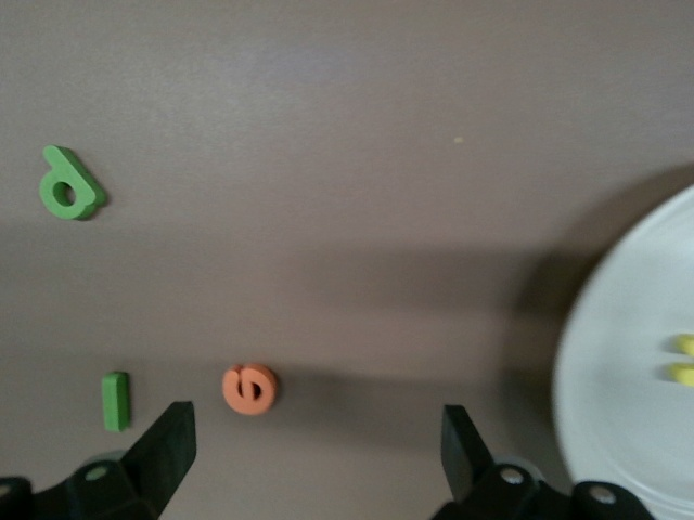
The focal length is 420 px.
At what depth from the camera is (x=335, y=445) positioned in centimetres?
22.2

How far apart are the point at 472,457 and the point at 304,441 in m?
0.13

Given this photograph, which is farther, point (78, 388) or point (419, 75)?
point (78, 388)

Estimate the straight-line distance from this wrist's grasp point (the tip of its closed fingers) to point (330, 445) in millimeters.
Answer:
70

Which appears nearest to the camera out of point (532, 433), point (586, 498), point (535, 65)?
point (586, 498)

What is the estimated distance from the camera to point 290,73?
19.0 cm

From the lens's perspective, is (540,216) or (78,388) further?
(78,388)

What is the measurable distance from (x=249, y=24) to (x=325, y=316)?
14.0 centimetres

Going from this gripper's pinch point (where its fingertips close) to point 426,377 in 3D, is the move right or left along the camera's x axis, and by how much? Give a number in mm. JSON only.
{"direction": "right", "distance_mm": 50}

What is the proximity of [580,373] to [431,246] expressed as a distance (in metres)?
0.09

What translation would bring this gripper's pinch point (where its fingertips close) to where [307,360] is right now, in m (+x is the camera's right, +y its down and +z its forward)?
(-0.011, -0.009, 0.051)

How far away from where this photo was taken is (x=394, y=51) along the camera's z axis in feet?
0.61

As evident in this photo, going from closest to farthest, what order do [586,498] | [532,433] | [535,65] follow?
1. [586,498]
2. [535,65]
3. [532,433]

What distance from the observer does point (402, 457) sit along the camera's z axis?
22.1 cm

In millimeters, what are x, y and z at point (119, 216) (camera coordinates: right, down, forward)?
(-114, -23, 206)

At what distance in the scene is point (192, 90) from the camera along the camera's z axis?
0.635ft

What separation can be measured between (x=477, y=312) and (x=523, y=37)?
4.97 inches

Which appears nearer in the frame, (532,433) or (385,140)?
(385,140)

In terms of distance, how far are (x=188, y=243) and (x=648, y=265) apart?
0.22 m

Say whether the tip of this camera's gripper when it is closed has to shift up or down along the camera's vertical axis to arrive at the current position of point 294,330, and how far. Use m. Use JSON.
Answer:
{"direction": "up", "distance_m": 0.025}

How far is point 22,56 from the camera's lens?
7.67 inches

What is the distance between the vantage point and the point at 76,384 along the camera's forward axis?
0.22m

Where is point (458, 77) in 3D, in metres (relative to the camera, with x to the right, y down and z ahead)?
(0.048, -0.083, 0.187)

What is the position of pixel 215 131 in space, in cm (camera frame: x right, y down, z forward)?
(-6.3, -6.1, 19.6)

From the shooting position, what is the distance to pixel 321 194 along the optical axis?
0.653ft

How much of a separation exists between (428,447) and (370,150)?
0.509 feet

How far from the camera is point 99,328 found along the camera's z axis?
0.713ft
